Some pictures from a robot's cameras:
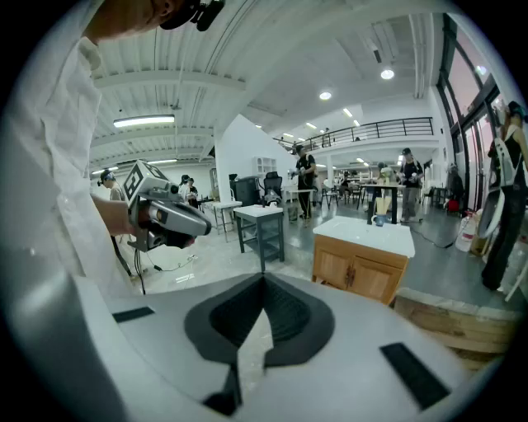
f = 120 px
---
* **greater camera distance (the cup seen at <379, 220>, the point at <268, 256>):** the point at <268, 256>
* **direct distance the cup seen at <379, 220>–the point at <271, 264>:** 143 cm
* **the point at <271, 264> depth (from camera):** 172 cm
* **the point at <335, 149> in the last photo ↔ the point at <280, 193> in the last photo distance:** 473 cm
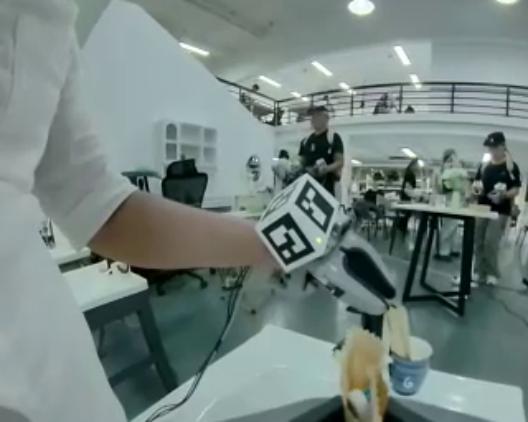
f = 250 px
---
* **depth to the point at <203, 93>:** 443 cm
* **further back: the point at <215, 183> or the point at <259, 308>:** the point at <215, 183>
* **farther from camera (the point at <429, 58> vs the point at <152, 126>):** the point at <429, 58>
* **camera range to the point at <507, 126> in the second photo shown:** 355 cm
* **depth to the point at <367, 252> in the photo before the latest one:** 56 cm
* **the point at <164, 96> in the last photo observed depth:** 385 cm
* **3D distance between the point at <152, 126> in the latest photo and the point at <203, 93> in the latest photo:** 114 cm
